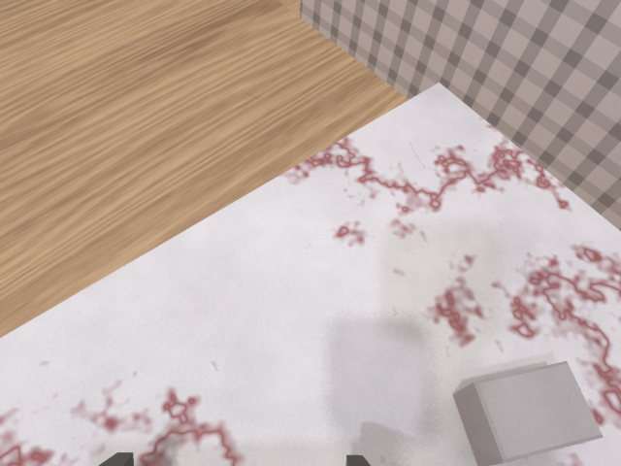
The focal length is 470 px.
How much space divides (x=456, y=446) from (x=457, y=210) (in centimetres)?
10.4

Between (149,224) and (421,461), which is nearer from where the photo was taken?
(421,461)

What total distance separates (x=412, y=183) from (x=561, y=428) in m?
0.120

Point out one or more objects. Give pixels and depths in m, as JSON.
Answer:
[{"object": "block", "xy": [525, 414], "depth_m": 0.157}]

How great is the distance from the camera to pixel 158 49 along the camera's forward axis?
267 mm

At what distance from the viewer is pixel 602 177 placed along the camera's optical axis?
496mm

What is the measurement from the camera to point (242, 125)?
243 millimetres

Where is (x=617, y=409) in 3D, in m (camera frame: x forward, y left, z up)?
(0.183, -0.119, -0.068)

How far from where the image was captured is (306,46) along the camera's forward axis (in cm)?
27.6

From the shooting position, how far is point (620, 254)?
218mm

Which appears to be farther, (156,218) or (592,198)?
(592,198)

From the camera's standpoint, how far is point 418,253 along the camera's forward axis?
0.695 feet

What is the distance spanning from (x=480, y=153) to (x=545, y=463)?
0.143 meters

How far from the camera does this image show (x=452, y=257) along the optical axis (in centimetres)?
21.2

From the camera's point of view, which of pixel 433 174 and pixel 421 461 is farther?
pixel 433 174

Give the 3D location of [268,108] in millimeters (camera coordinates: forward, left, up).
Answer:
(250, 22, 66)

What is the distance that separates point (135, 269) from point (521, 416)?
15.6 cm

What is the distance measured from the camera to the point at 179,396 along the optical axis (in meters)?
0.175
